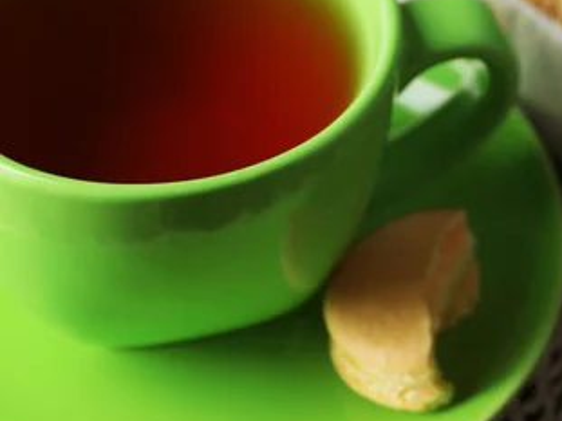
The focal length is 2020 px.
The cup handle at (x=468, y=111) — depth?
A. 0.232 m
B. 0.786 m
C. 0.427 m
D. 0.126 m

C

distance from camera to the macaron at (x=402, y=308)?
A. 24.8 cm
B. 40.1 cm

B

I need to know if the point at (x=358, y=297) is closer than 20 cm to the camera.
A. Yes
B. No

B

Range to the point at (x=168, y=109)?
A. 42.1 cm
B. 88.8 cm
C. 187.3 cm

A

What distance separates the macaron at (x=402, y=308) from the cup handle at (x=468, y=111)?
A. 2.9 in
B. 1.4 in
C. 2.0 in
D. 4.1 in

C

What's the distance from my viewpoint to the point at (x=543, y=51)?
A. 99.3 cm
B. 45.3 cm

B

